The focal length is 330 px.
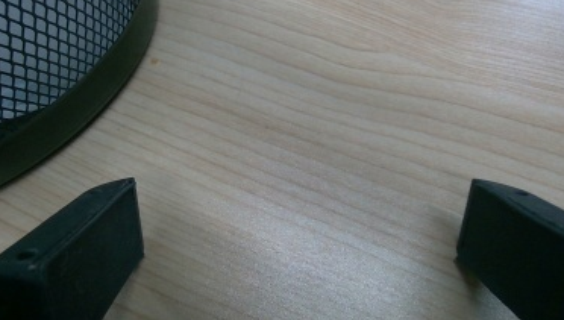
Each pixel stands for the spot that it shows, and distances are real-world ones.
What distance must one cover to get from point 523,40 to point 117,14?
17.4 cm

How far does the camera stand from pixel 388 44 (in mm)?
150

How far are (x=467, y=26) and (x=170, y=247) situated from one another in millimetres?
161

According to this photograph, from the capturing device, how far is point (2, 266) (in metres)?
0.049

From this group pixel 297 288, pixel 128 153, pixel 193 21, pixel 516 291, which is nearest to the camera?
pixel 516 291

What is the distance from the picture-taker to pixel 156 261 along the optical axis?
3.95 inches

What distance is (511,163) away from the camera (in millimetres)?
122

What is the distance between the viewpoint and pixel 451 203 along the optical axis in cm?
11.3

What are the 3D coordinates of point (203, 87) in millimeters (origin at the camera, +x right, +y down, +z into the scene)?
(-32, -30, 135)

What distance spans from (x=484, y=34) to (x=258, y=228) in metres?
0.137

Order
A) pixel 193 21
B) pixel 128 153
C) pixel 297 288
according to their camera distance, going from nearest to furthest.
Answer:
pixel 297 288
pixel 128 153
pixel 193 21

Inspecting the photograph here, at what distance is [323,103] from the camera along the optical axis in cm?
13.3

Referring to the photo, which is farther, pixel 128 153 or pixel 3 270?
pixel 128 153

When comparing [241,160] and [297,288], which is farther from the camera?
[241,160]

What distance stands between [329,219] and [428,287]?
35 millimetres

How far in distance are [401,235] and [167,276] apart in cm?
7.5

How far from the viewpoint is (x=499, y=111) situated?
0.438 feet

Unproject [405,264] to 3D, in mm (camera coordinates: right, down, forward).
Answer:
(38, 33, 103)

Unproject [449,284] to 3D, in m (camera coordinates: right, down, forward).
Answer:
(0.051, 0.038, 0.101)

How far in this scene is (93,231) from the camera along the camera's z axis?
6.3 centimetres

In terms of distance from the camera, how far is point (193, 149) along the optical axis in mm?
121

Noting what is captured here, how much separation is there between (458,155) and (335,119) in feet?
0.153
